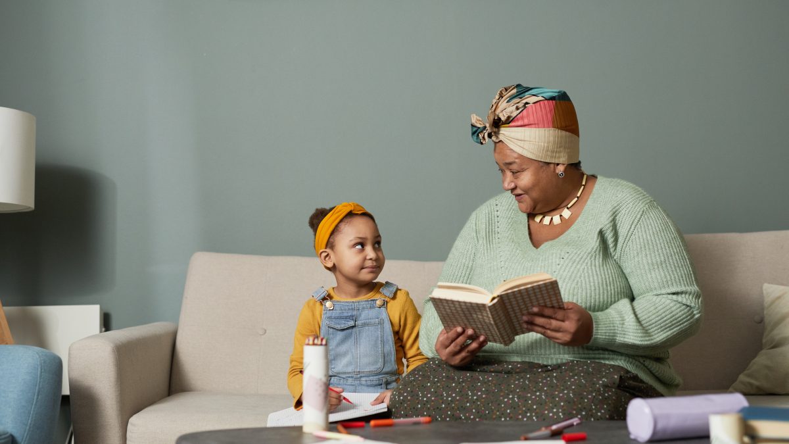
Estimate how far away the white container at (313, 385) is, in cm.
114.0
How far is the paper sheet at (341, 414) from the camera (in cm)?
173.6
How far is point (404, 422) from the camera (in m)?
1.228
